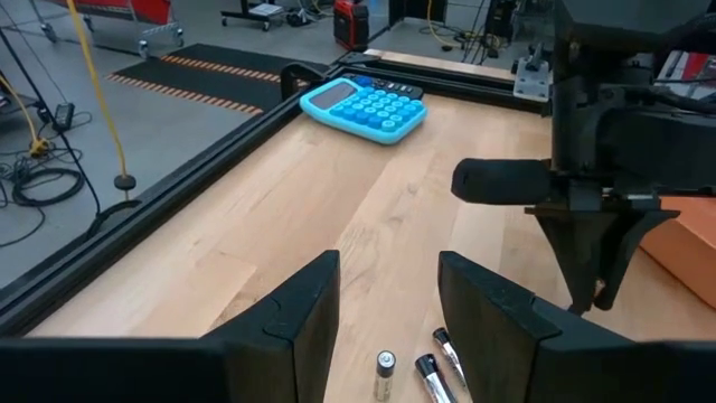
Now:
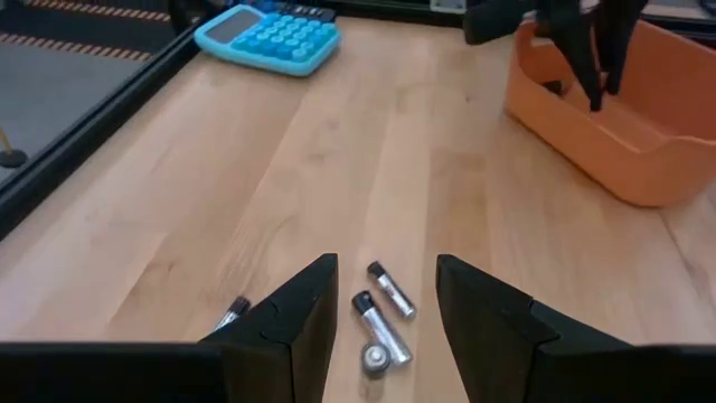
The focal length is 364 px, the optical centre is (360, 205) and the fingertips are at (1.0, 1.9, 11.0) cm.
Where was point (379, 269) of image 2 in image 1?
[445, 335]
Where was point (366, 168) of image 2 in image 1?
[440, 236]
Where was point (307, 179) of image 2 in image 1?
[384, 238]
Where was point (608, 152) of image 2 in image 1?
[697, 256]
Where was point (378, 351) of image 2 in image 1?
out of view
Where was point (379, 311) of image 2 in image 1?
[442, 377]
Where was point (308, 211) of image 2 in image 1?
[383, 267]
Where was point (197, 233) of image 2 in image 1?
[281, 272]
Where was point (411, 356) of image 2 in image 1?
out of view
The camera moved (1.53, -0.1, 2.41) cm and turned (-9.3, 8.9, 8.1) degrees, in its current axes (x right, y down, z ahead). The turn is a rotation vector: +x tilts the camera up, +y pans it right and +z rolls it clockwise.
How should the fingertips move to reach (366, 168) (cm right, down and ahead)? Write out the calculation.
Match in image 1: (440, 236)
Lens distortion: small
Without the rotation = (440, 236) rotated by (9.3, -8.9, -8.1) degrees = (382, 169)
Disparity in x = 382 − 366 = 16 px
Pixels from centre = 382 − 360 = 22 px
Depth = (focal length × move right − pixels from centre × move ahead) / disparity = (364 × 1.53 − 22 × 2.41) / 16 = (556.92 − 53.02) / 16 = 503.9 / 16 = 31.5 cm
Right of the camera = (x − centre x) × depth / focal length = (366 − 360) × 31.5 / 364 = 0.5 cm
Down from the camera = (y − centre y) × depth / focal length = (168 − 205) × 31.5 / 364 = -3.2 cm
Offset = (right, down, depth) − fingertips = (0.5, -3.2, 31.5) − (1.0, 1.9, 11.0) = (-0.5, -5.1, 20.5) cm
Would the fingertips close on that exact spot? no
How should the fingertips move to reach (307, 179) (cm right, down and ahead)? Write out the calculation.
Match in image 1: (384, 238)
Lens distortion: small
Without the rotation = (384, 238) rotated by (9.3, -8.9, -8.1) degrees = (328, 179)
Disparity in x = 328 − 307 = 21 px
Pixels from centre = 328 − 360 = -32 px
Depth = (focal length × move right − pixels from centre × move ahead) / disparity = (364 × 1.53 − (-32) × 2.41) / 21 = (556.92 − (-77.12)) / 21 = 634.04 / 21 = 30.2 cm
Right of the camera = (x − centre x) × depth / focal length = (307 − 360) × 30.2 / 364 = -4.4 cm
Down from the camera = (y − centre y) × depth / focal length = (179 − 205) × 30.2 / 364 = -2.2 cm
Offset = (right, down, depth) − fingertips = (-4.4, -2.2, 30.2) − (1.0, 1.9, 11.0) = (-5.4, -4.1, 19.2) cm
Would the fingertips close on that exact spot? no
